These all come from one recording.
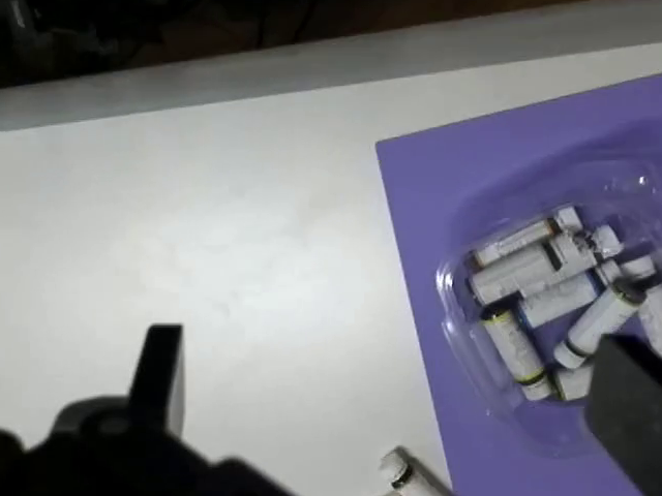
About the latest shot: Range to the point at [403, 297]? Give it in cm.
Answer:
61.7
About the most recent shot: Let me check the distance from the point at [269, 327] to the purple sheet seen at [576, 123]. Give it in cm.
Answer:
28.3
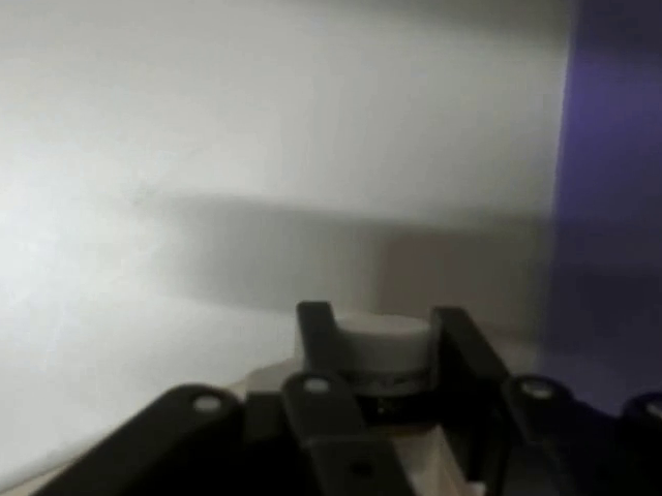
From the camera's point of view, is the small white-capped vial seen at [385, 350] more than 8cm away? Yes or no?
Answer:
Yes.
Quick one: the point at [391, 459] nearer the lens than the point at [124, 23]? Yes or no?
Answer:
Yes.
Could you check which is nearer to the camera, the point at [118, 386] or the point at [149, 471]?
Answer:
point at [149, 471]
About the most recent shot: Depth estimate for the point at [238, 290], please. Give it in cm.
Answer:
21.3
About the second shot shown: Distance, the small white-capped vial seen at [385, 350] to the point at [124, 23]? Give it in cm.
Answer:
11.1
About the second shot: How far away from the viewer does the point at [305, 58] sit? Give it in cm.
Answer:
20.4
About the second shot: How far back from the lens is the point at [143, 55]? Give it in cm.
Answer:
20.0
